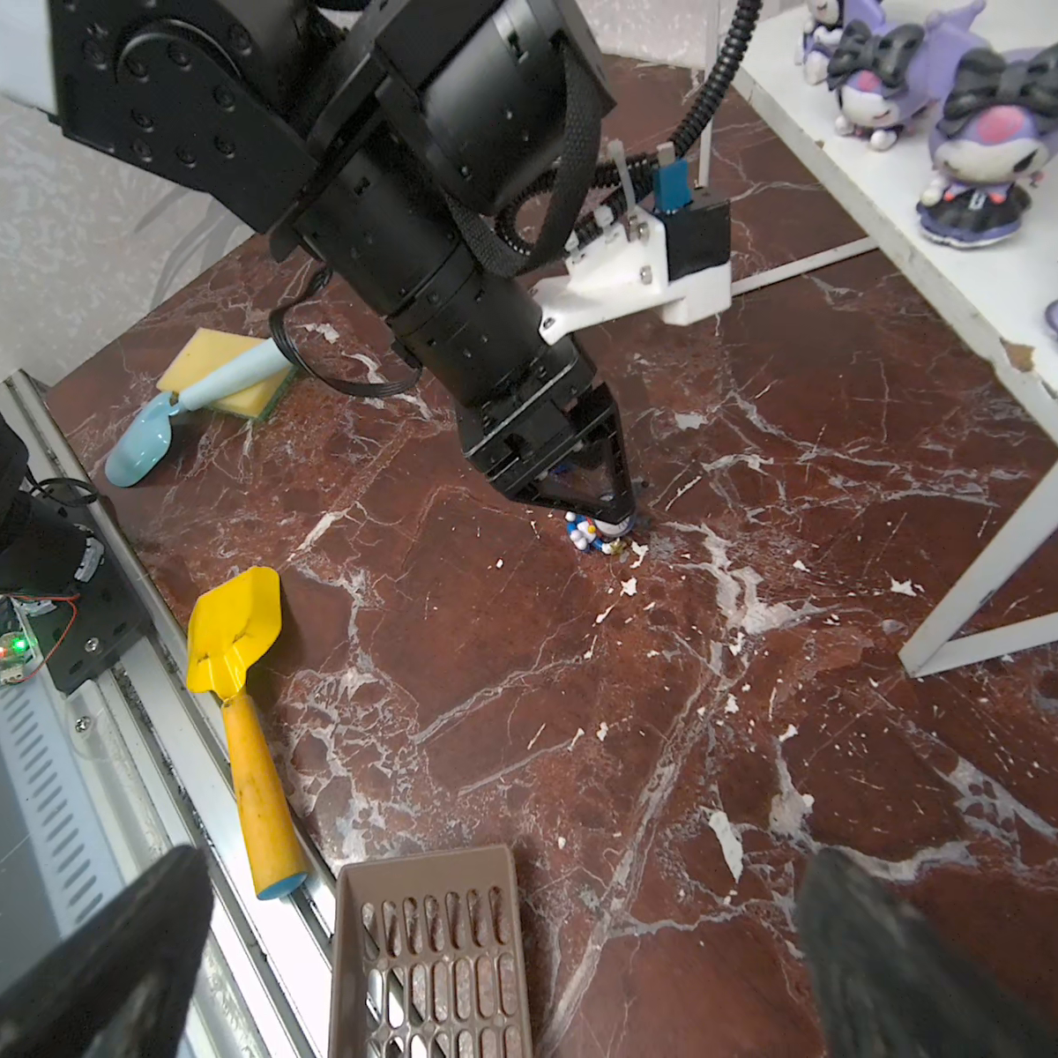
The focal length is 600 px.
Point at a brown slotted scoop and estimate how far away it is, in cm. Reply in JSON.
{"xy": [426, 994], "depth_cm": 27.5}
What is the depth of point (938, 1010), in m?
0.06
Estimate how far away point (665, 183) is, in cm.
24.1
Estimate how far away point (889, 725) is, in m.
0.29
